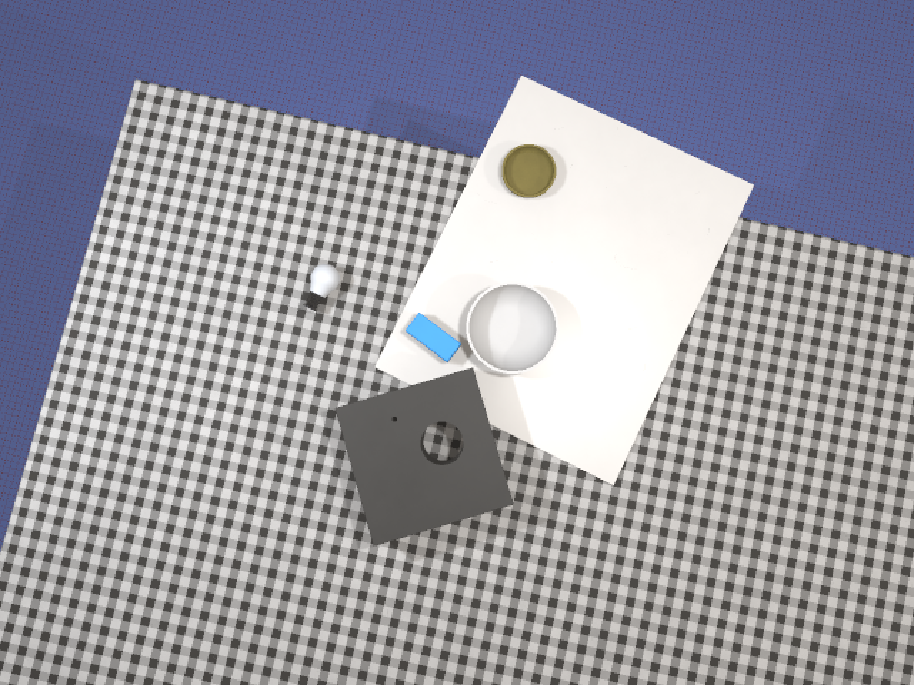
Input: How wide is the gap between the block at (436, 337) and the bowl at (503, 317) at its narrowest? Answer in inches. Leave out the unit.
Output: 0.4
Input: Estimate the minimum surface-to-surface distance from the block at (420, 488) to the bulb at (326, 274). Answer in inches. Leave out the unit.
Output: 4.1
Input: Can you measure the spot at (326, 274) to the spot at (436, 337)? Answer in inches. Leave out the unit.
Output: 5.2
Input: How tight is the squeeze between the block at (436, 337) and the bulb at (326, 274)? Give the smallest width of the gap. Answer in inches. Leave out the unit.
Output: 3.4
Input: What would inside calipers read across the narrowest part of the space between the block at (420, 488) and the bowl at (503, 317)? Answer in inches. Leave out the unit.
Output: 0.4
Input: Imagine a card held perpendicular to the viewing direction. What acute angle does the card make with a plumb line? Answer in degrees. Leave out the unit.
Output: 86
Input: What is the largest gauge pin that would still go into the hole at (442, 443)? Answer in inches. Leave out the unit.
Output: 1.7
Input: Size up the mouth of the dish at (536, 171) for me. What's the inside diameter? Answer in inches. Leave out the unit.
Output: 2.1
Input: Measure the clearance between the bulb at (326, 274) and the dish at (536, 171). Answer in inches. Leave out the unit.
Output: 7.9
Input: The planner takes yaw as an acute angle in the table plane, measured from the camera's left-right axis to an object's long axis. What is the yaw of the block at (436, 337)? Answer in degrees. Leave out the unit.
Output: 37
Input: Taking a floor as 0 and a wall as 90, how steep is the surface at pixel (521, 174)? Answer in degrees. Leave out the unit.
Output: 0
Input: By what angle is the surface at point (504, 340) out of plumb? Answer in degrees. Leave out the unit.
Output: 90
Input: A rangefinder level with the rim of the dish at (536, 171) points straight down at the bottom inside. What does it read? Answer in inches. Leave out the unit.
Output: 0.3
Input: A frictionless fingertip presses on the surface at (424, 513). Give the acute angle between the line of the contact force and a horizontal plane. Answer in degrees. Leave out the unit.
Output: 90
